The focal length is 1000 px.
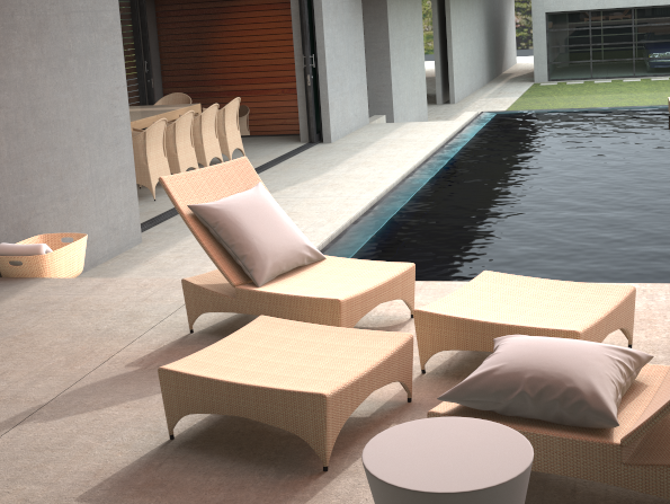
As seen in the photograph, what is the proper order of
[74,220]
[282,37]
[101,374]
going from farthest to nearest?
1. [282,37]
2. [74,220]
3. [101,374]

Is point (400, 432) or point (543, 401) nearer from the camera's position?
point (400, 432)

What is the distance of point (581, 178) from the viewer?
10464mm

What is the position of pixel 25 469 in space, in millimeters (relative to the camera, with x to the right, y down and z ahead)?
(-1161, 809, 3846)

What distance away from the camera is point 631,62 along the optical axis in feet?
96.6

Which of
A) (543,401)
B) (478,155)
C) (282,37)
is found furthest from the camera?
(282,37)

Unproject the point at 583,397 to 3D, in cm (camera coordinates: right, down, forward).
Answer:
(77, 45, 313)

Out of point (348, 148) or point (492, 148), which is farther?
point (348, 148)

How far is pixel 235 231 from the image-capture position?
5.11 meters

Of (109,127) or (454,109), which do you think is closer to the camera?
(109,127)

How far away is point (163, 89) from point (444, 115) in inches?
255

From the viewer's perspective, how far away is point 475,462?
2747mm

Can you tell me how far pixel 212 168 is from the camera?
18.0 ft

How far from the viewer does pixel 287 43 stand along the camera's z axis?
18963 mm

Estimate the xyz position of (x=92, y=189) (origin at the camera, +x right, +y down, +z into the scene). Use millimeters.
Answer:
(-1956, -504, 8063)

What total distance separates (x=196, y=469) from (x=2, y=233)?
12.4ft

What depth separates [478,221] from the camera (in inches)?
347

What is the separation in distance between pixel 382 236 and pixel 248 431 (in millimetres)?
4611

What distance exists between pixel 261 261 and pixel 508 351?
194 centimetres

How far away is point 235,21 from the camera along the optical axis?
19.1 meters

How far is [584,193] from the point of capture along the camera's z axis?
31.8ft

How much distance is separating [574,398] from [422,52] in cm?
1860

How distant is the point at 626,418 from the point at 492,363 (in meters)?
0.46
